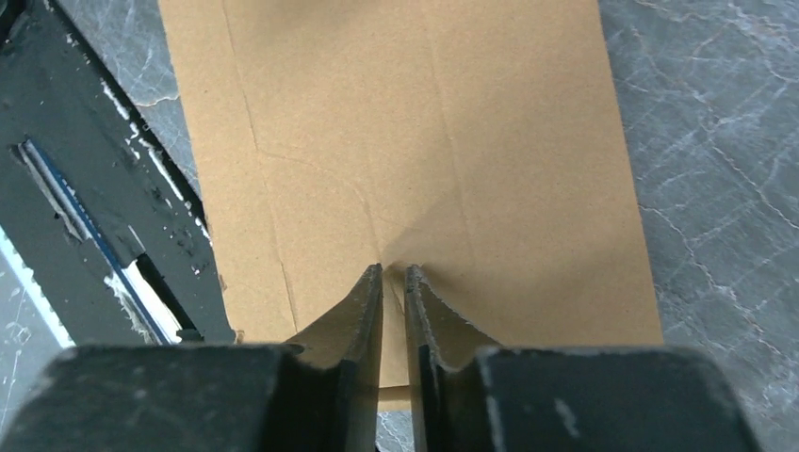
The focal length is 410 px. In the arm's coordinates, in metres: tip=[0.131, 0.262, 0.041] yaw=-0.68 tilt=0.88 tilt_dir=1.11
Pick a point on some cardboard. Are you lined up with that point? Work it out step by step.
Cardboard: at (406, 122)
Spot straight below the gripper: (394, 272)
Offset right in the picture ≈ 0.005 m
Offset up in the picture ≈ 0.054 m
Picture right, in the arm's axes = (cos(yaw), sin(yaw)) = (cos(-0.68), sin(-0.68)) = (0.778, -0.629)
Picture up, in the arm's axes = (-sin(yaw), cos(yaw)) = (0.629, 0.778)
Move = offset right × picture right + offset up × picture up = 0.005 × (0.778, -0.629) + 0.054 × (0.629, 0.778) = (0.038, 0.039) m
Target = tip + move = (0.131, 0.262) + (0.038, 0.039) = (0.169, 0.301) m
Length of the move = √(0.038² + 0.039²) = 0.054 m
Lined up (within 0.02 m)? 0.054 ≥ 0.02, so no
